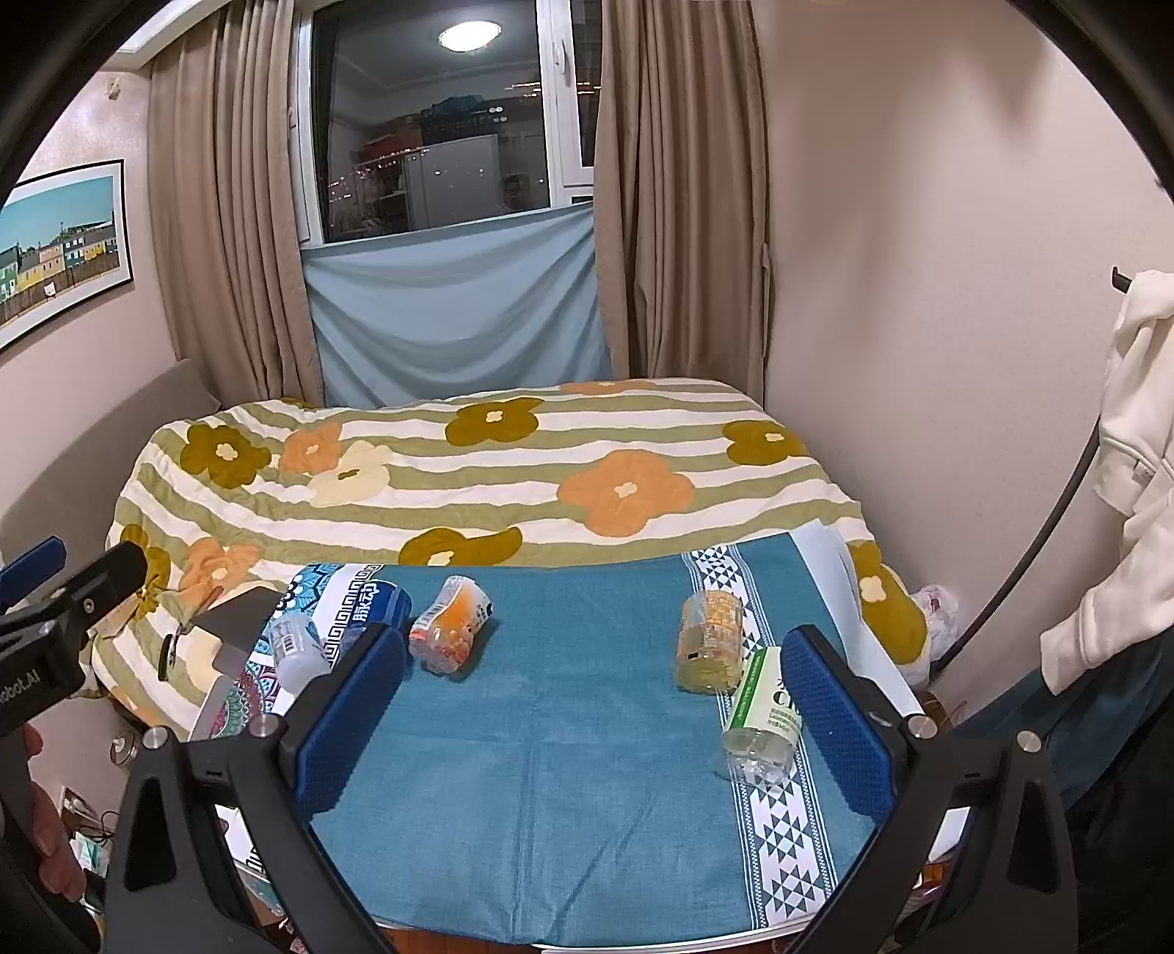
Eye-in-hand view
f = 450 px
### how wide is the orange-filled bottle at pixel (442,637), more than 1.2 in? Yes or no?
yes

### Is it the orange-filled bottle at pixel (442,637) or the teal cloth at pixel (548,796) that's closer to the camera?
the teal cloth

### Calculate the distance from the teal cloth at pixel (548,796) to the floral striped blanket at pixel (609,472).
roughly 29.7 in

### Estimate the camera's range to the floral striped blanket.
roughly 39.1 in

